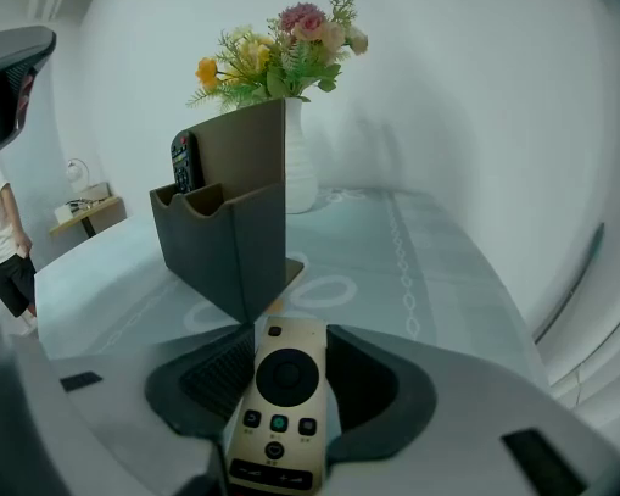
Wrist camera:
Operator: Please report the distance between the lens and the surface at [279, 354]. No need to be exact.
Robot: 88 mm or so.
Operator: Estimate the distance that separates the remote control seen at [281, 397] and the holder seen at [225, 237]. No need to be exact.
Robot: Roughly 97 mm in a straight line.
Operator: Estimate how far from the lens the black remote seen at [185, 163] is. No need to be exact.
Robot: It's about 158 mm away.
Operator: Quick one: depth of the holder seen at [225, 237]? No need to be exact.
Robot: The camera is 112 mm from the holder seen at [225, 237].
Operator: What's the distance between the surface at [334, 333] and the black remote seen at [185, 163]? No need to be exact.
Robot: It's about 207 mm.
